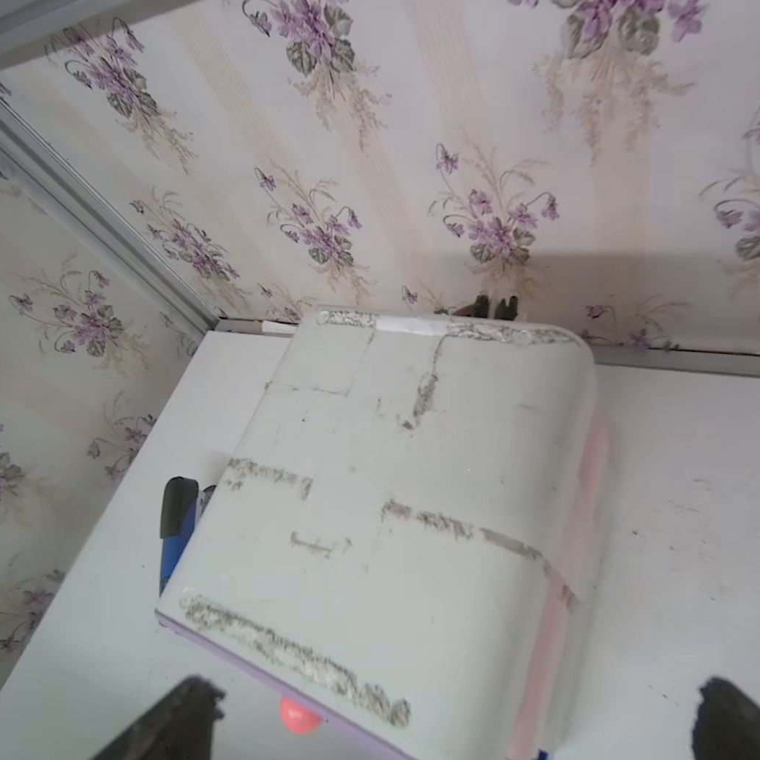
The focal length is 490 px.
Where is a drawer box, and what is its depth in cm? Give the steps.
Position in the image: (407, 521)
Endpoints: (334, 716), (535, 324)
Size in pixels = sqrt((535 - 334)^2 + (716 - 324)^2) = 441 px
True size ≈ 19.7 cm
Depth = focal length * true size / size in pixels = 490 * 19.7 / 441 = 21.9 cm
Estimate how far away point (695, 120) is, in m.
0.341
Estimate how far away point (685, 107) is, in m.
0.337
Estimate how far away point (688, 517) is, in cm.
41.1
